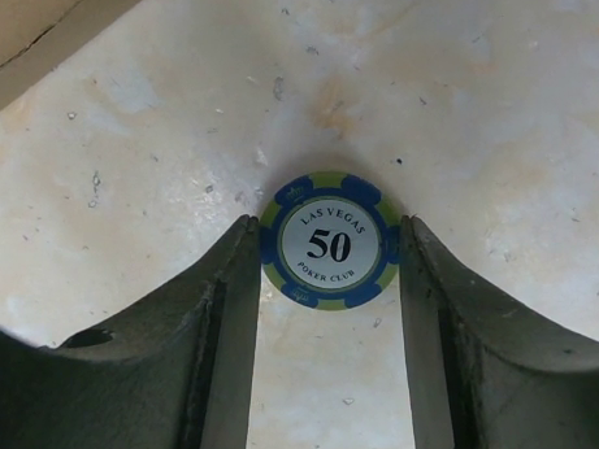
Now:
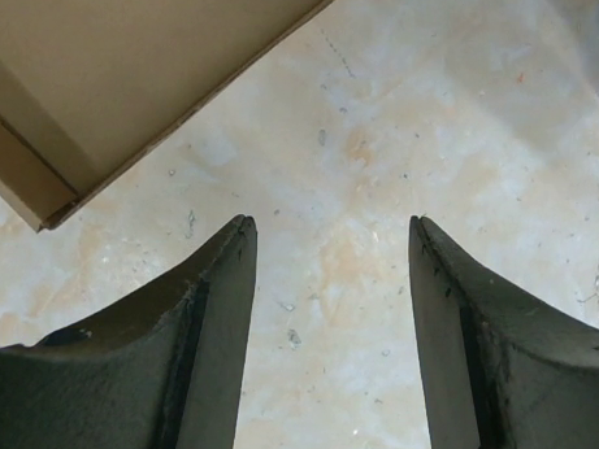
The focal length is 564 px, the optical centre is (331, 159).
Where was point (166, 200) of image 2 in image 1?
[65, 152]
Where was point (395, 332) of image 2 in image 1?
[364, 378]
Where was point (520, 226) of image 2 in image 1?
[572, 260]
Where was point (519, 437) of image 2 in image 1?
on the gripper
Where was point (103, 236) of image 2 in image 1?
out of view
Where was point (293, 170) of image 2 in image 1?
[234, 132]
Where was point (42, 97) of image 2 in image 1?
out of view
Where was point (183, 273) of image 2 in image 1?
on the gripper
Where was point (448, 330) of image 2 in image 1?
on the gripper
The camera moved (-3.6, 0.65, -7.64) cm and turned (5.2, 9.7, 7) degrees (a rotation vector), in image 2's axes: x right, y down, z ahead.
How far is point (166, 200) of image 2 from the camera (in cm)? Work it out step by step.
Same point in image 1: (65, 152)
Lens distortion: small
With the camera's turn undone = (65, 152) rotated by (-5.2, -9.7, -7) degrees = (-60, 248)
Disparity in x = -60 − 166 = -226 px
Pixels from centre = -60 − 331 = -391 px
Depth = (focal length × move right − pixels from centre × move ahead) ÷ disparity = (564 × (-3.6) − (-391) × (-7.64)) ÷ (-226) = (-2030.4 − 2987.24) ÷ (-226) = -5017.64 ÷ (-226) = 22.2 cm
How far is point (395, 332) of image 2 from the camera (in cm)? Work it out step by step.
Same point in image 1: (364, 378)
Lens distortion: small
With the camera's turn undone = (364, 378) rotated by (-5.2, -9.7, -7) degrees = (299, 439)
Disparity in y = 439 − 332 = 107 px
Pixels from centre = 439 − 159 = 280 px
Depth = (focal length × move down − pixels from centre × move ahead) ÷ disparity = (564 × 0.65 − 280 × (-7.64)) ÷ 107 = (366.6 − (-2139.2)) ÷ 107 = 2505.8 ÷ 107 = 23.4 cm
